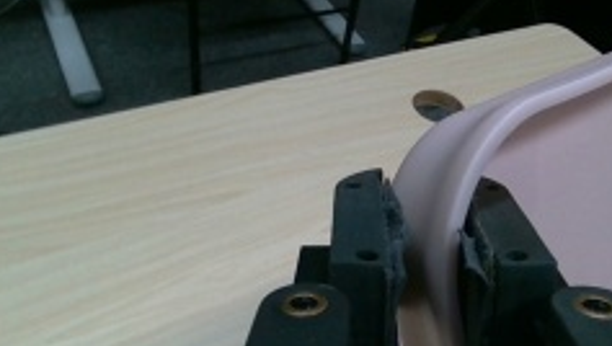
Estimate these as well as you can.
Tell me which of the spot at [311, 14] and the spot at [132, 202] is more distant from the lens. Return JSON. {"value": "spot at [311, 14]"}
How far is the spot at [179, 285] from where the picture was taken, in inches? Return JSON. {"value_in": 14.0}
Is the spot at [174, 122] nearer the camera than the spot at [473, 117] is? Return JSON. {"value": false}
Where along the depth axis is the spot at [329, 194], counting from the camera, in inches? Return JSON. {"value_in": 16.6}
